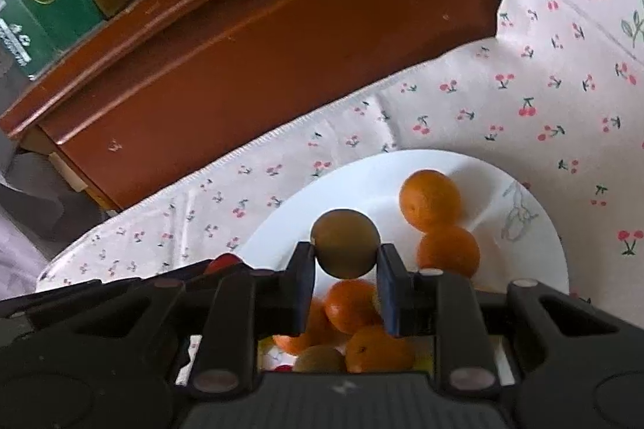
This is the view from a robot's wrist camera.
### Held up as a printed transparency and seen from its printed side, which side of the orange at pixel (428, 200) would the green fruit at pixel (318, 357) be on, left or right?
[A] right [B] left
[B]

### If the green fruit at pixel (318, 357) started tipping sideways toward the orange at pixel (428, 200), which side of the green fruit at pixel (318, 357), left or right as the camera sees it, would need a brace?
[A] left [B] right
[B]

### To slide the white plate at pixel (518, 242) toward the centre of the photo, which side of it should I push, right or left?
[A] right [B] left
[A]

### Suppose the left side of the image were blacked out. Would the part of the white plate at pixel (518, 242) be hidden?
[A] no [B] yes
[A]

